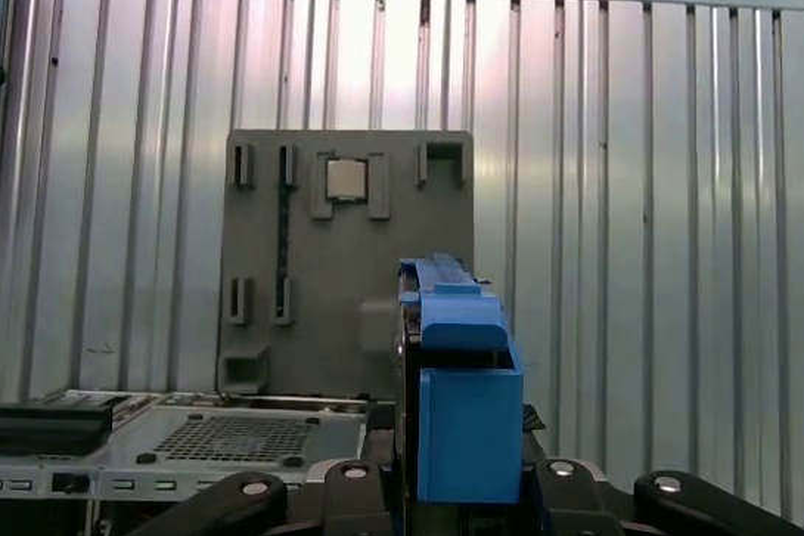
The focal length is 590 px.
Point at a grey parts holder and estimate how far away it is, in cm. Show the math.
Position in the image: (329, 207)
Edges: (345, 395), (347, 132)
Apparent size = √((347 - 345)² + (395 - 132)²) = 263 px
Actual size ≈ 21.7 cm
Distance from the camera = focal length · actual size / apparent size = 590 · 21.7 / 263 = 48.7 cm
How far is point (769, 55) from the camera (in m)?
0.523
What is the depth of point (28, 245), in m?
0.486
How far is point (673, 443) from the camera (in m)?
0.490
